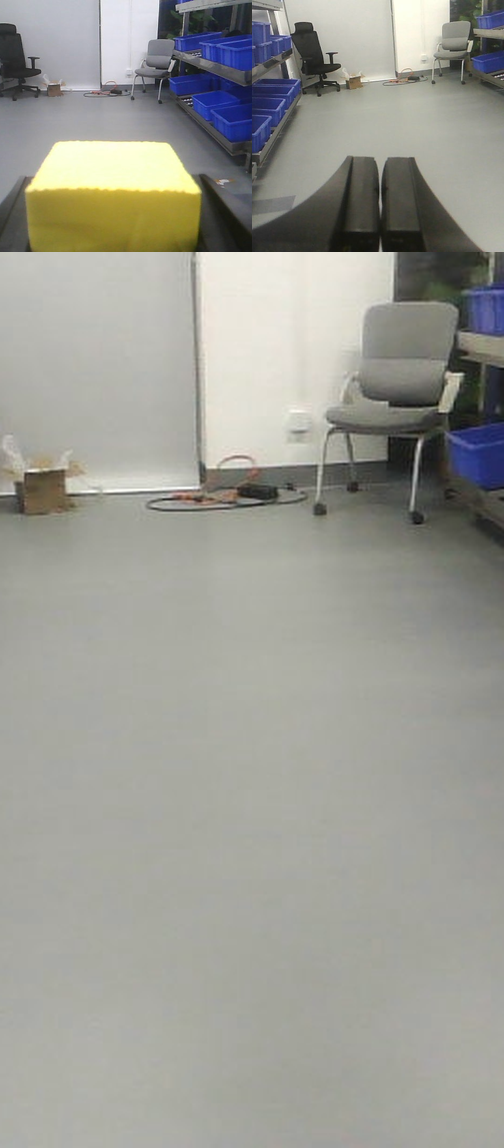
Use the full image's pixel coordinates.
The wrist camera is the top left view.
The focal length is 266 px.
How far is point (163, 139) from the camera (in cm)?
261.0
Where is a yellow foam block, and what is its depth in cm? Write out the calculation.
Location: (113, 195)
Opposite edges: (26, 199), (200, 199)
Size in pixels = 200 − 26 = 174 px
Physical size ≈ 4.8 cm
Depth = focal length × physical size ÷ size in pixels = 266 × 4.8 ÷ 174 = 7.3 cm
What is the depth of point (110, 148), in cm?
9.6
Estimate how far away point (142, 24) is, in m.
4.27
